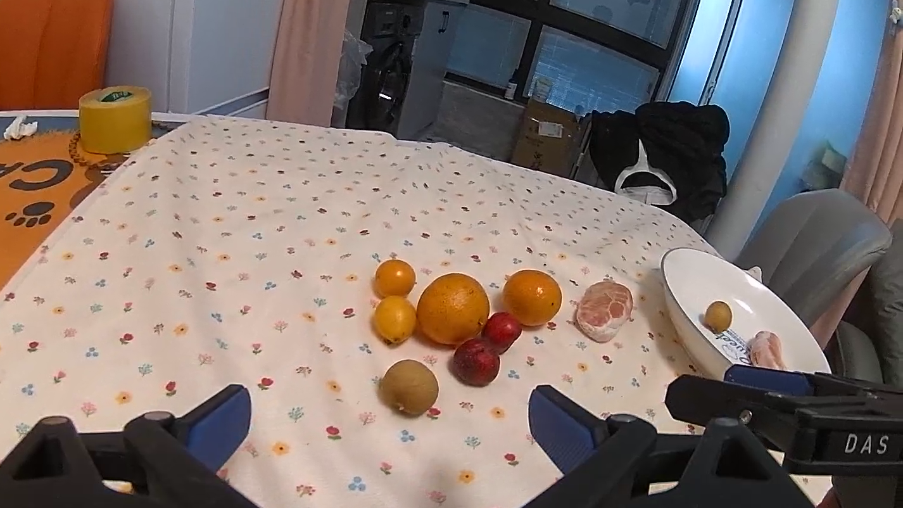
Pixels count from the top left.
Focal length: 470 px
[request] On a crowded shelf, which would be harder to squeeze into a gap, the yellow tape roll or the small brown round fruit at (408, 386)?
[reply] the yellow tape roll
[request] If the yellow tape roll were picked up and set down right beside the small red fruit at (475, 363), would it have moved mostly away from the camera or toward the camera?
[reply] toward the camera
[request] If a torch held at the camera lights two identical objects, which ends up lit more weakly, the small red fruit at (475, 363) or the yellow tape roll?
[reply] the yellow tape roll
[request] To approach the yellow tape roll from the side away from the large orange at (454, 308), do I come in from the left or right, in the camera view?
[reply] left
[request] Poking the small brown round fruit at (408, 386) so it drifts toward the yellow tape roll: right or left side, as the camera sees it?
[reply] right
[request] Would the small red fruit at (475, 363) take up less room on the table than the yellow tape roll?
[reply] yes
